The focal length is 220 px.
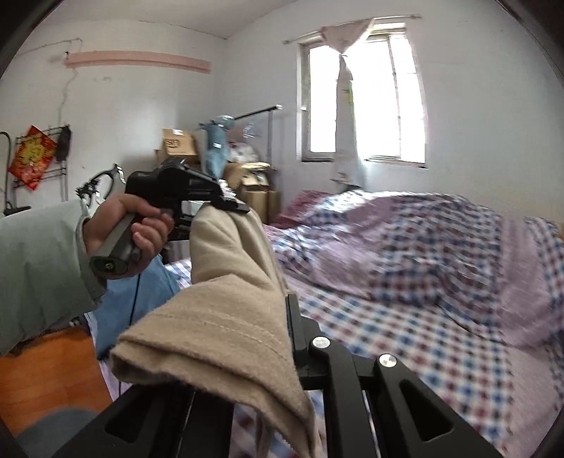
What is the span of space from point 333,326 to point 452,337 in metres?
0.361

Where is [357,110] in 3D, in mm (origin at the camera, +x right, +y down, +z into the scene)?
(518, -873, 1149)

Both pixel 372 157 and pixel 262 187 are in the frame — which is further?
pixel 262 187

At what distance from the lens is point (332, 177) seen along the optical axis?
4.176ft

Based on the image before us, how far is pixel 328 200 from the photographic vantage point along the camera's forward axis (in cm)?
114.9

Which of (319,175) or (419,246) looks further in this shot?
(319,175)

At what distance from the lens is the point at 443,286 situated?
57.7cm

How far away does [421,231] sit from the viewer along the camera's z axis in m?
0.723

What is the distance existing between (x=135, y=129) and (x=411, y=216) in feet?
7.281

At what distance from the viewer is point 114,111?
1.249 meters

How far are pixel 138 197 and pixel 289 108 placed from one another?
1.726 m

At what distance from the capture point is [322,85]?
1.358 metres

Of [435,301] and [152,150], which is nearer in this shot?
[435,301]

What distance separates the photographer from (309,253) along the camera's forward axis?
830 millimetres

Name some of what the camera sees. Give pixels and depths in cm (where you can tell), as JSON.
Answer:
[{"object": "window", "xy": [363, 99]}, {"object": "crumpled checked duvet", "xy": [405, 240], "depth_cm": 73.7}, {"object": "clothes rail", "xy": [269, 136], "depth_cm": 162.6}, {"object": "beige knit garment", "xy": [225, 317]}]

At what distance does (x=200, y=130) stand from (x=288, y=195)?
949mm

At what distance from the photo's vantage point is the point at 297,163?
162.5cm

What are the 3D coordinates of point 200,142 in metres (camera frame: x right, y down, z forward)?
(-0.637, -0.839, 1.566)
